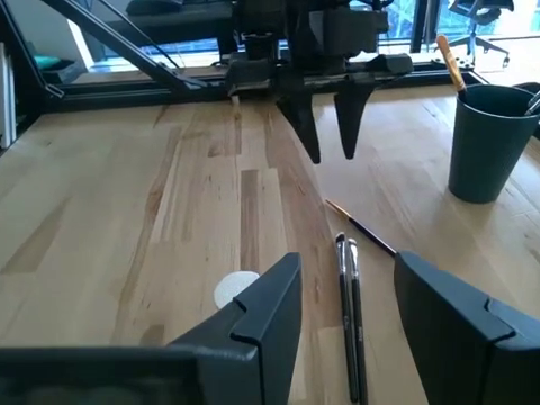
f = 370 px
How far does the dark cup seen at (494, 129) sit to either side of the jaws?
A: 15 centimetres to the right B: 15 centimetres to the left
A
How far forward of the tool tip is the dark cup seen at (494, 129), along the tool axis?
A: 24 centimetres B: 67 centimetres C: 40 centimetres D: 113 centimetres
A
